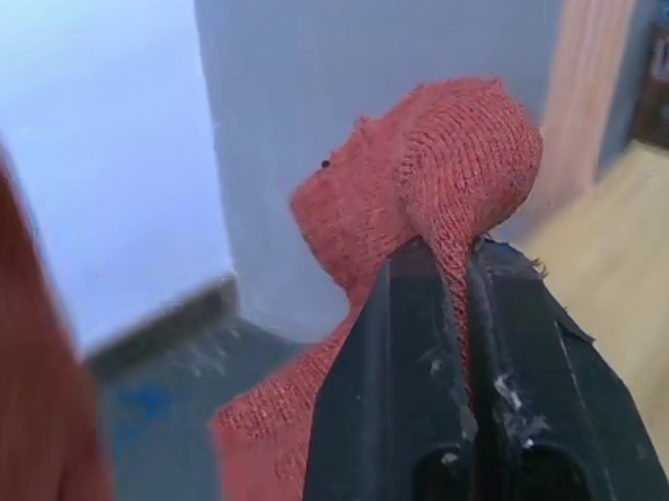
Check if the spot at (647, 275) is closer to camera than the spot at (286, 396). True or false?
False
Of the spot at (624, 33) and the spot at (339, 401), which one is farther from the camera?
The spot at (624, 33) is deeper.
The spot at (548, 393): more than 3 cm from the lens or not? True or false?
True
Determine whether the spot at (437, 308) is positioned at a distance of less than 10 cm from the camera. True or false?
True
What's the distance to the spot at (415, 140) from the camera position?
Approximately 9.4 cm.
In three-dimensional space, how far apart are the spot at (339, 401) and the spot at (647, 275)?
roughly 35.2 cm
